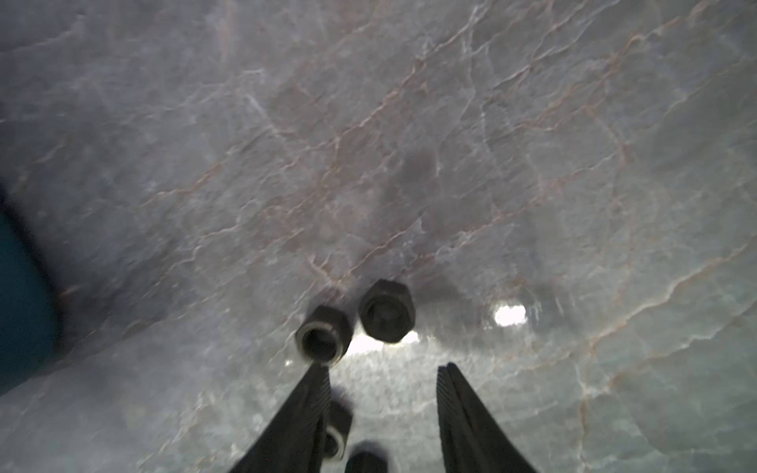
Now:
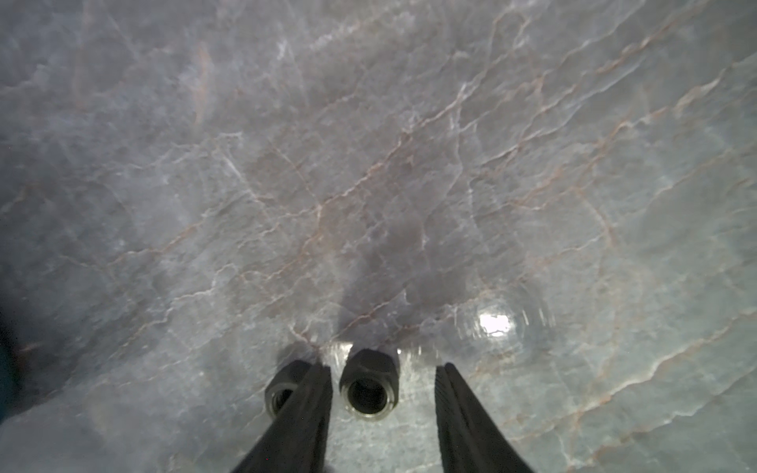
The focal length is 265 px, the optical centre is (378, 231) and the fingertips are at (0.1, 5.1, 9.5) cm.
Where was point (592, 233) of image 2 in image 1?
[605, 152]
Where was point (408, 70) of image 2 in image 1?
out of view
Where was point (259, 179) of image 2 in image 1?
[280, 114]
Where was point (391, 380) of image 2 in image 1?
[408, 310]
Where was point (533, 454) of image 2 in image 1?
[549, 383]
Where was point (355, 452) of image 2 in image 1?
[373, 385]
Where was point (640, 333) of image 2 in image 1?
[655, 254]
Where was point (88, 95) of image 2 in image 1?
[122, 41]
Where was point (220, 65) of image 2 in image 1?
[243, 4]
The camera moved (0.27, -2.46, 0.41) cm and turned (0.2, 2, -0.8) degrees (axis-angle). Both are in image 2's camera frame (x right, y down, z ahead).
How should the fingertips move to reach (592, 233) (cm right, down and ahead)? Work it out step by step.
Same point in image 1: (605, 152)
Lens distortion: small
Corrected for the turn = (605, 152) rotated by (-0.2, -2, 0.8) degrees = (590, 158)
Parallax in y = 158 - 233 = -75 px
Pixels from centre = 158 - 231 = -73 px
Depth = (focal length * move down - pixels from centre * move ahead) / parallax = (265 * (-2.46) - (-73) * 0.41) / (-75) = (-651.9 - (-29.93)) / (-75) = -621.97 / (-75) = 8.3 cm
Right of the camera = (x - centre x) * depth / focal length = (592 - 378) * 8.3 / 265 = 6.7 cm
Down from the camera = (y - centre y) * depth / focal length = (233 - 231) * 8.3 / 265 = 0.1 cm
From the fingertips = (right, down, depth) - fingertips = (6.7, 0.1, 8.3) - (0.1, 5.1, 9.5) = (6.6, -5.0, -1.2) cm
Is that point where the fingertips would close? no
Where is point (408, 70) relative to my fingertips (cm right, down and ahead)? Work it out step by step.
Same point in image 1: out of view, so can't triangulate
Depth: about 8.5 cm
Right of the camera: about 0.9 cm
Down from the camera: about -4.8 cm
From the fingertips = (right, down, depth) - fingertips = (0.9, -4.8, 8.5) - (0.1, 5.1, 9.5) = (0.8, -9.9, -1.0) cm
Is that point where the fingertips would close? no
